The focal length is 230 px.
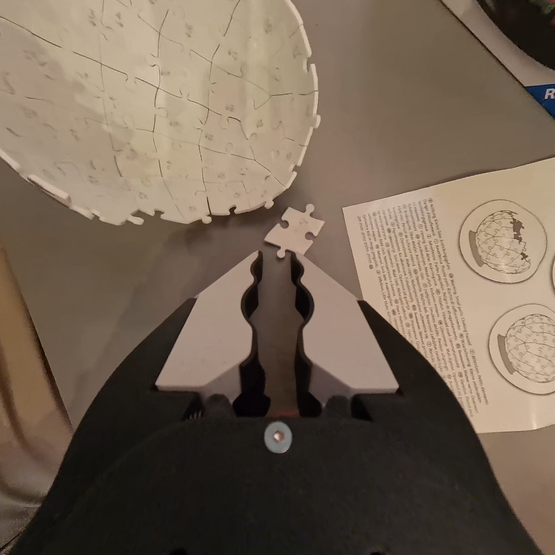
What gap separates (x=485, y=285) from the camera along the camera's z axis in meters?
0.14

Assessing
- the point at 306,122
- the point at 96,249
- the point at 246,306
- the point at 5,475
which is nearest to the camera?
the point at 246,306

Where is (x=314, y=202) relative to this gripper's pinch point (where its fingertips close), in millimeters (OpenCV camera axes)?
(24, -35, 3)

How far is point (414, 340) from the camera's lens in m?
0.14

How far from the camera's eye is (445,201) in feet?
0.48

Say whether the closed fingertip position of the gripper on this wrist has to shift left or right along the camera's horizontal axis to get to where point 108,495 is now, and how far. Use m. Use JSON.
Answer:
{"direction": "left", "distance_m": 0.031}

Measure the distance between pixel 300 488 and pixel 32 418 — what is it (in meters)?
0.28

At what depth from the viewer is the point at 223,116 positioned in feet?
0.47

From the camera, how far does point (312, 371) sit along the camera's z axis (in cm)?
7.0

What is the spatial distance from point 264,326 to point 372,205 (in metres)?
0.11

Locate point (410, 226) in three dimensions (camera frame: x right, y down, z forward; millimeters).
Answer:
(85, -32, 148)

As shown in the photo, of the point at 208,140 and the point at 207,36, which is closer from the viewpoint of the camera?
the point at 207,36

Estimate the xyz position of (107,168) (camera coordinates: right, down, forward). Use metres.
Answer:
(-0.089, -0.057, 0.122)

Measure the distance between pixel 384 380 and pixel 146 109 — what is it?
0.18 m

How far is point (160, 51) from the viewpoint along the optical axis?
12.2 cm

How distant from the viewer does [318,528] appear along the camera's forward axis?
3.8cm

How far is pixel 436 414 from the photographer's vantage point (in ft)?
0.19

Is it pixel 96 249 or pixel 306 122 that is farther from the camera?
pixel 96 249

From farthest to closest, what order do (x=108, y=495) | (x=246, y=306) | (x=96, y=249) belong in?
(x=96, y=249) > (x=246, y=306) > (x=108, y=495)

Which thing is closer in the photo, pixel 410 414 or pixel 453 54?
pixel 410 414

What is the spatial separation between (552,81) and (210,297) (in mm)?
223

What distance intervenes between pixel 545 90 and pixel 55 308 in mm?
347

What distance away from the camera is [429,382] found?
6.5cm

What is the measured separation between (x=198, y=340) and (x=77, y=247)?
0.518 feet

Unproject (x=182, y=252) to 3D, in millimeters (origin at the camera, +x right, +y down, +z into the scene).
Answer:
(-66, -18, 162)

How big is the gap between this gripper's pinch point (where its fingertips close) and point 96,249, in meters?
0.13

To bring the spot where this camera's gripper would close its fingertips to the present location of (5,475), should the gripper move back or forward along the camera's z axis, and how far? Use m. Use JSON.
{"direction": "forward", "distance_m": 0.046}
